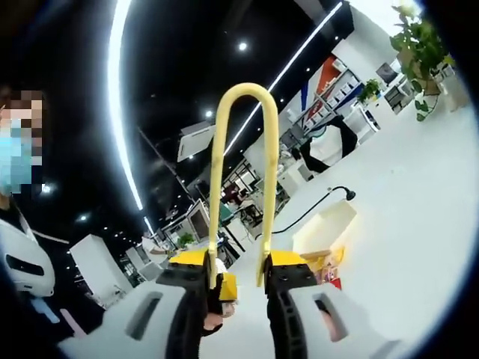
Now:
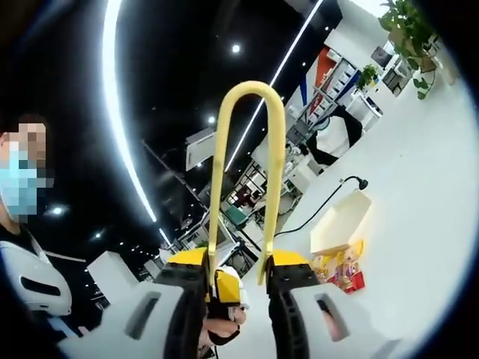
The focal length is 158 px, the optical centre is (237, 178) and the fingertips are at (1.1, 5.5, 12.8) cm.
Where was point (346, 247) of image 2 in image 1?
[327, 253]
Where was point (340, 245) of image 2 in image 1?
[322, 251]
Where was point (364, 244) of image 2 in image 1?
[345, 252]
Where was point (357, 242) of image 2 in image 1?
[338, 249]
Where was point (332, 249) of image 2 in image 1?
[313, 254]
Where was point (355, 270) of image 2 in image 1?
[334, 276]
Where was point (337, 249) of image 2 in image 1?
[318, 254]
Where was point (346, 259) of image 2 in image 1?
[326, 264]
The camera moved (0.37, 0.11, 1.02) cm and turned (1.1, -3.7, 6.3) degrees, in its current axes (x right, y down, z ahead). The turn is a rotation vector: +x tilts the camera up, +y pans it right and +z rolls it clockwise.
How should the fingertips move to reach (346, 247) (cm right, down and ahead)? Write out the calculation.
Same point in image 1: (327, 253)
Lens distortion: too large to triangulate
Depth ≈ 23.9 cm
Right of the camera ≈ 22.1 cm
Down from the camera ≈ 14.1 cm
Offset = (right, down, depth) - fingertips = (22.1, 14.1, 23.9) - (1.1, 5.5, 12.8) = (21.0, 8.6, 11.1) cm
Between the fingers? no
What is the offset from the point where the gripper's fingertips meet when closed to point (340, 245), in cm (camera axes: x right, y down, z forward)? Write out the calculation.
Same point in image 1: (322, 251)
Lens distortion: too large to triangulate
Depth ≈ 24.9 cm
Right of the camera ≈ 21.1 cm
Down from the camera ≈ 13.8 cm
Offset = (right, down, depth) - fingertips = (21.1, 13.8, 24.9) - (1.1, 5.5, 12.8) = (20.0, 8.3, 12.1) cm
Between the fingers? no
